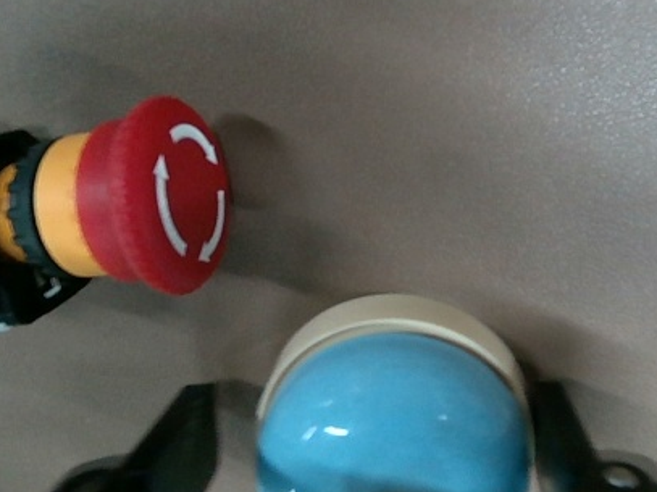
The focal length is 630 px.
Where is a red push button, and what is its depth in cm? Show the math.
Pixel: (154, 187)
Edge pixels: (153, 99), (153, 286)
Span in the image = 286 - 99 = 187 px
Actual span ~ 3.5 cm
Depth = focal length * actual span / span in the image = 630 * 3.5 / 187 = 11.8 cm
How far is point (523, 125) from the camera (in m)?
0.135
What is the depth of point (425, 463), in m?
0.116
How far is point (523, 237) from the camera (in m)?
0.141
